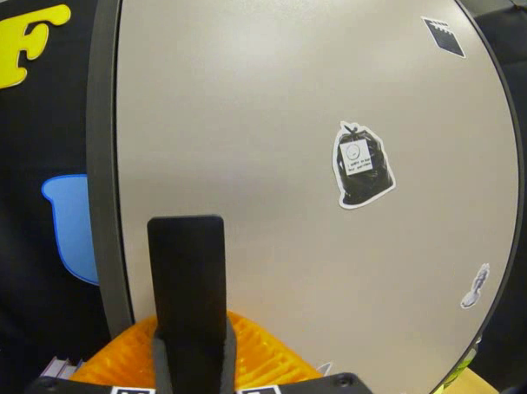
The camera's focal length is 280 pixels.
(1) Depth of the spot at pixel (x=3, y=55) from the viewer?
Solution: 39.8 cm
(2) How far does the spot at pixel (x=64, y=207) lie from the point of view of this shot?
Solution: 49.5 cm
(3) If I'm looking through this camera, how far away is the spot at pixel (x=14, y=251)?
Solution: 45.4 cm
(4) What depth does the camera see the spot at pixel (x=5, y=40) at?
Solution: 39.0 cm
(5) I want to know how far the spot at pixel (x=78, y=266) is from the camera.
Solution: 50.9 cm
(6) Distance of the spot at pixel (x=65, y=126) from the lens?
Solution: 49.0 cm
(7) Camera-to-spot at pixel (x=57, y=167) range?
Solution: 49.1 cm
